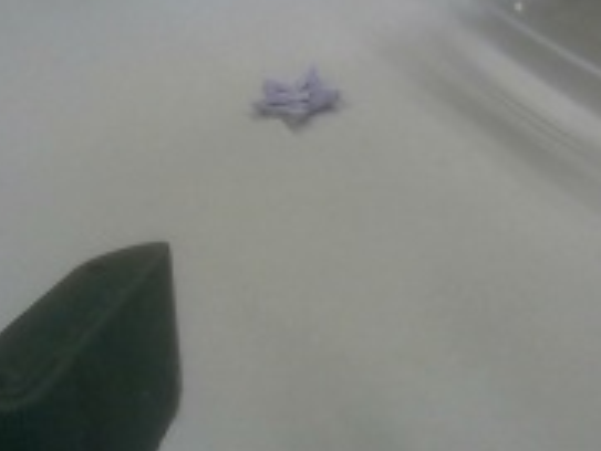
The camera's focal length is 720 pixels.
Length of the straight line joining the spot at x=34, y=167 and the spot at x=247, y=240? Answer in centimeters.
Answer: 7.5 cm
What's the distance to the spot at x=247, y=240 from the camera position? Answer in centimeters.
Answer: 20.8 cm
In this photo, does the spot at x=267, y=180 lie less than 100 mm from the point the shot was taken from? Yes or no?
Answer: No
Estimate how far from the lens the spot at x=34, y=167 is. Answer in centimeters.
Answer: 23.4 cm
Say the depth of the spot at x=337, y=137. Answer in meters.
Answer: 0.238 m
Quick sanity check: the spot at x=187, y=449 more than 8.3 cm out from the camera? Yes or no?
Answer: Yes
